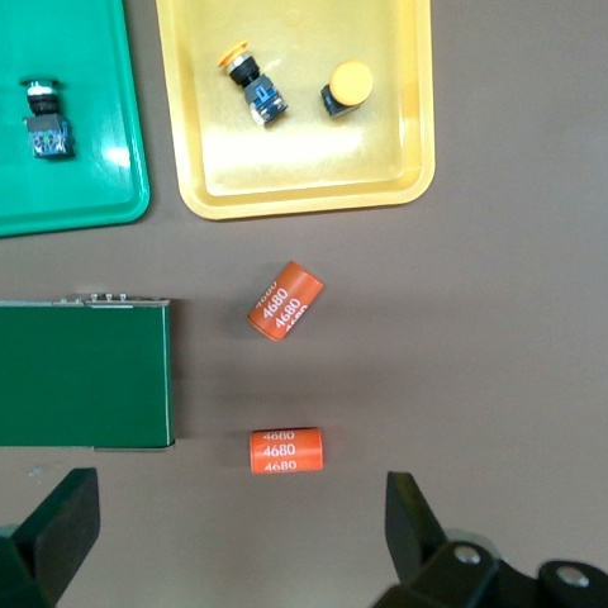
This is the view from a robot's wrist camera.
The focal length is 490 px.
Should you shift left or right to be lined up with the yellow tray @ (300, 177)?
Answer: Right.
Along the gripper's pointing direction, how far is the fingertip plane from the yellow tray?
Answer: Around 38.3 cm.
